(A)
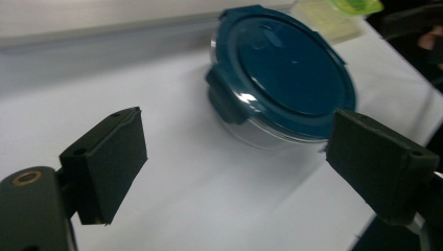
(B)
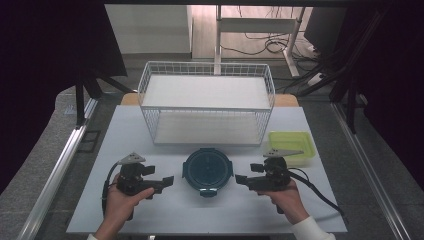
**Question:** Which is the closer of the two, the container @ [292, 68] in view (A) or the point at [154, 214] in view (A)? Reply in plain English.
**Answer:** The point at [154, 214] in view (A) is closer to the camera.

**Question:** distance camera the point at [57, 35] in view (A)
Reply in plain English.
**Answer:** Estimated at 7.9 inches.

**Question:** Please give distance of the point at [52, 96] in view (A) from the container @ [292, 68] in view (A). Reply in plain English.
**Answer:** Roughly 8.0 inches.

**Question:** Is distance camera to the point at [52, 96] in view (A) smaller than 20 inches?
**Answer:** yes

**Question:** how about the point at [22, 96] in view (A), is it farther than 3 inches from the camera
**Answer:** yes

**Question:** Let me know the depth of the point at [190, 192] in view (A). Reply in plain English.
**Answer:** 7.4 inches.

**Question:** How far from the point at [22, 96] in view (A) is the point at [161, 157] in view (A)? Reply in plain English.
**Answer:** Roughly 4.6 inches in a straight line.

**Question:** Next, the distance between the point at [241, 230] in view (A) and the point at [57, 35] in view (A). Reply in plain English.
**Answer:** It's about 9.2 inches.

